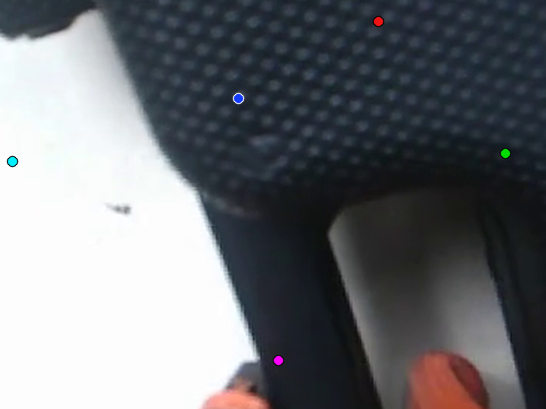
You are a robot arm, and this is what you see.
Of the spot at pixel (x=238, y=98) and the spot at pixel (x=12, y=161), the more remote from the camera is the spot at pixel (x=12, y=161).
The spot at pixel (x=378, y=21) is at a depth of 8 cm.
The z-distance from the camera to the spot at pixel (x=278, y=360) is 10 cm.
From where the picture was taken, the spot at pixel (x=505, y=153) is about 8 cm away.
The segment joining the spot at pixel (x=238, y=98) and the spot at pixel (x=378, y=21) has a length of 2 cm.
